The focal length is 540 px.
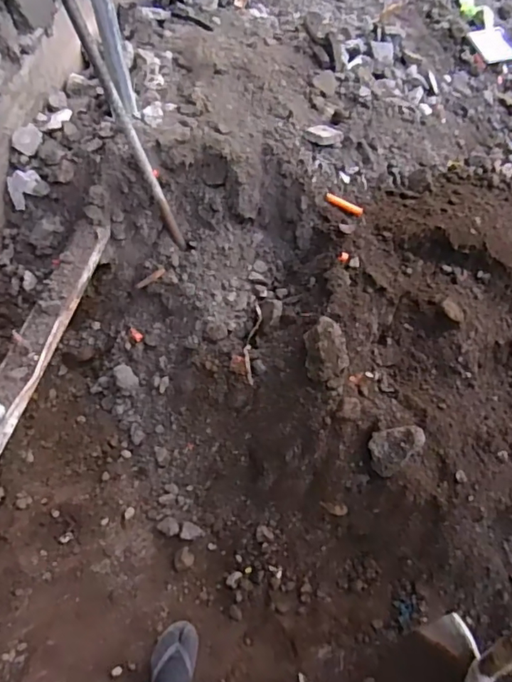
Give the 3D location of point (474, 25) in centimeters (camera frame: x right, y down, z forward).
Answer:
(83.7, -121.0, 207.2)

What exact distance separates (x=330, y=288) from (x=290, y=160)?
1.240 feet

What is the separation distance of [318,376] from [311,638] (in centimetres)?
59.3

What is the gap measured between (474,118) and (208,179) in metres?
1.135

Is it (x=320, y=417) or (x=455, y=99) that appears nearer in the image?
(x=320, y=417)

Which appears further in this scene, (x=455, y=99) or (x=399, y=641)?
(x=455, y=99)

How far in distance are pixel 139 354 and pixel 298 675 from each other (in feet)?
2.838

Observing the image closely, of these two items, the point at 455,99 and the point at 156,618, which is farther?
the point at 455,99

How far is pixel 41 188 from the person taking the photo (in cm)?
140.2

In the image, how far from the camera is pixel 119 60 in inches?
51.37

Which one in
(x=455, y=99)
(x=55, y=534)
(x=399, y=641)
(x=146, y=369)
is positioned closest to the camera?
(x=399, y=641)

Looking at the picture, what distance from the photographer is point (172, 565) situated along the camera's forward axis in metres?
1.319

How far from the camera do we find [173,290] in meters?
1.456

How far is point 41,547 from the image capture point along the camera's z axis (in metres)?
1.323

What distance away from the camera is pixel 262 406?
1.327m

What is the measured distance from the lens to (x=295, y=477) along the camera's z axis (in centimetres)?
125.6

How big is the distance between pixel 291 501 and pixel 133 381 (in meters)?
0.532

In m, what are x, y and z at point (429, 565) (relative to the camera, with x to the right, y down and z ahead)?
(0.389, 0.504, 1.212)

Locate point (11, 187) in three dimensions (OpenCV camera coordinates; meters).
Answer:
(-0.637, -0.400, 1.411)

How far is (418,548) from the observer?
47.77 inches

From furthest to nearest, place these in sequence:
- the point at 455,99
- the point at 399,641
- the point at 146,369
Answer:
the point at 455,99, the point at 146,369, the point at 399,641

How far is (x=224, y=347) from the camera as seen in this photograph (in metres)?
1.377

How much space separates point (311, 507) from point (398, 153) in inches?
42.07
